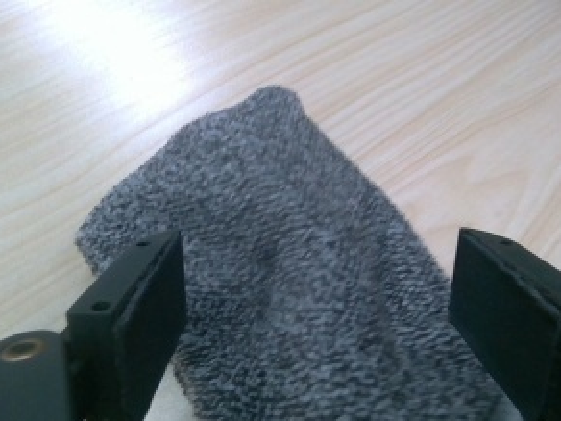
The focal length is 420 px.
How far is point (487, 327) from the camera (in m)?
0.085
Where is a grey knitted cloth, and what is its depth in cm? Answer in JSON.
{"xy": [331, 371], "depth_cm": 9.3}
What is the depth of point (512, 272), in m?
0.078
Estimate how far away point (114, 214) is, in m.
0.135
